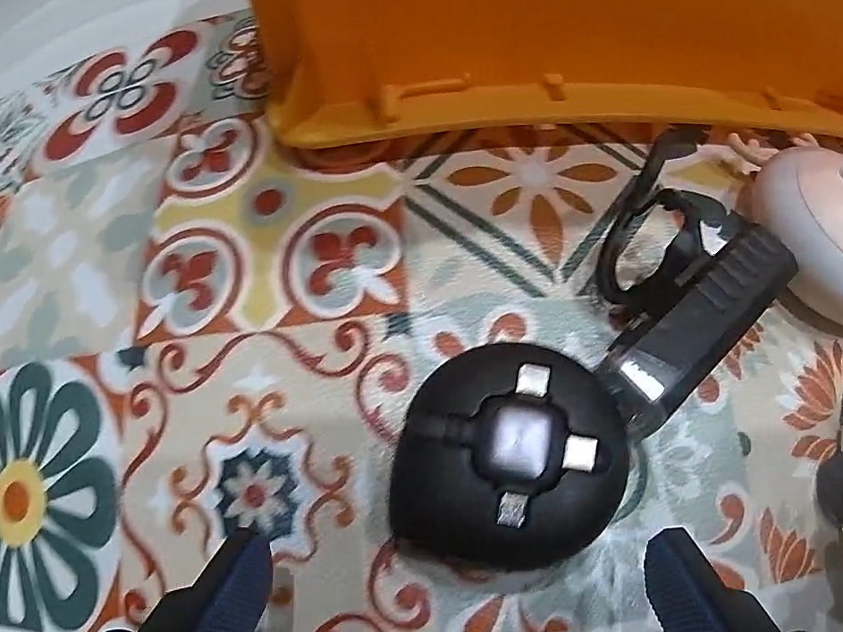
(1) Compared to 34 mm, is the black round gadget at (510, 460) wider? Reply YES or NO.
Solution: YES
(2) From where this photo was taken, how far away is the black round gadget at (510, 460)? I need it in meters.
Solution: The camera is 0.117 m from the black round gadget at (510, 460).
